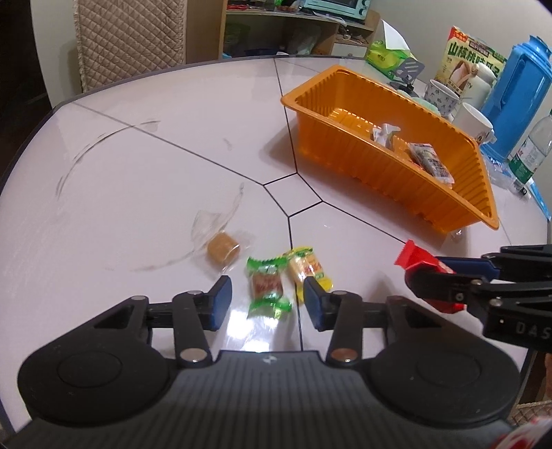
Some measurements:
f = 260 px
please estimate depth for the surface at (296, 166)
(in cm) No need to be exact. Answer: It's roughly 29 cm from the lens.
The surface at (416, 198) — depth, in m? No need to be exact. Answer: The surface at (416, 198) sits about 0.25 m away.
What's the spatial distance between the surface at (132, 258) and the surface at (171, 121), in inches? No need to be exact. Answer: About 8 in apart.
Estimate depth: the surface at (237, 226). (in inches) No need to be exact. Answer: 9 in from the camera.
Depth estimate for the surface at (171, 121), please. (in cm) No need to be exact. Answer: It's 31 cm away.
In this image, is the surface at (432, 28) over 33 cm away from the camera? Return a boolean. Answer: true
